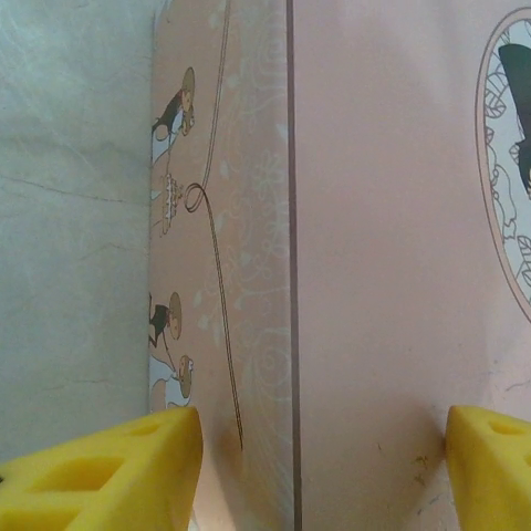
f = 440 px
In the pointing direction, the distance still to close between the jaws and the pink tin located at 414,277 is 20mm.
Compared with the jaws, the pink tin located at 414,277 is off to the right.
